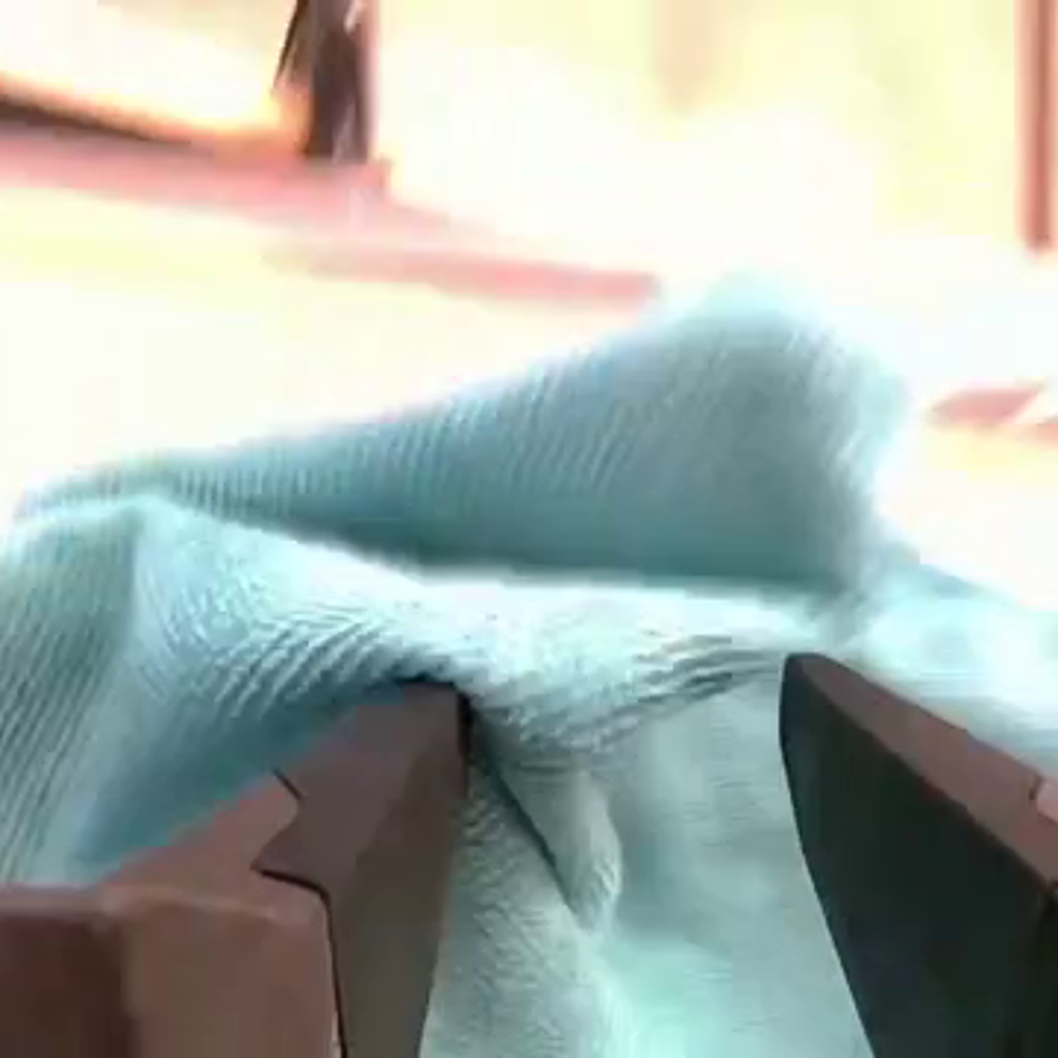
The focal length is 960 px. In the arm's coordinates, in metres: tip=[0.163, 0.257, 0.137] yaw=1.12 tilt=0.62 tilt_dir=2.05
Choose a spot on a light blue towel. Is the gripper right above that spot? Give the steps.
Light blue towel: pixel (574, 542)
Where the gripper would land: (637, 702)
Offset right in the picture ≈ 0.000 m
Offset up in the picture ≈ 0.021 m
Picture right, in the arm's axes = (cos(yaw), sin(yaw)) = (cos(1.12), sin(1.12)) = (0.436, 0.900)
Picture up, in the arm's axes = (-sin(yaw), cos(yaw)) = (-0.900, 0.436)
Move = offset right × picture right + offset up × picture up = 0.000 × (0.436, 0.900) + 0.021 × (-0.900, 0.436) = (-0.019, 0.009) m
Target = tip + move = (0.163, 0.257) + (-0.019, 0.009) = (0.144, 0.266) m
Distance to move = √((-0.019)² + 0.009²) = 0.021 m
Lined up (within 0.02 m)? 0.021 ≥ 0.02, so no
